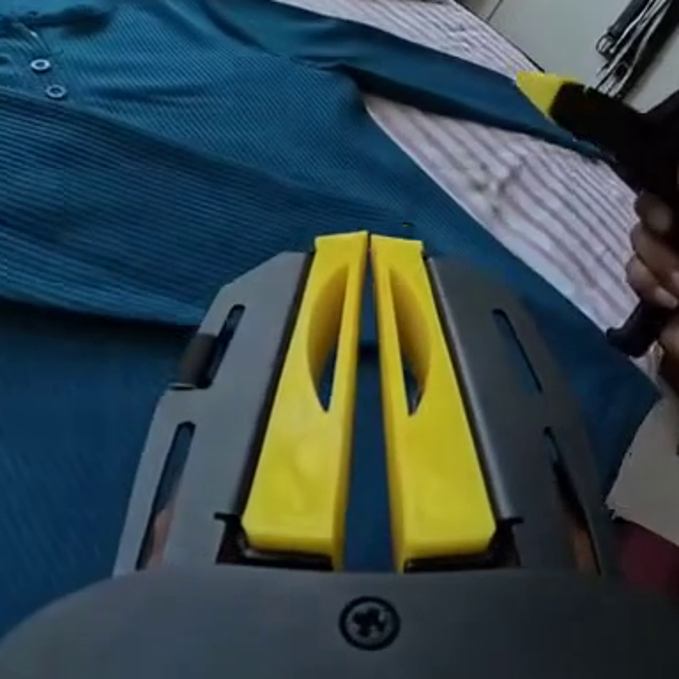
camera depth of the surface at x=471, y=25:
98.9 centimetres
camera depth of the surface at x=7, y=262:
28.6 centimetres
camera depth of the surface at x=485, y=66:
85.8 centimetres
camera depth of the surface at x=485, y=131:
67.5 centimetres
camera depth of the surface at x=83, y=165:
34.9 centimetres
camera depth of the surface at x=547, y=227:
60.5 centimetres
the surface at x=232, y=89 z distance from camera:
48.6 centimetres
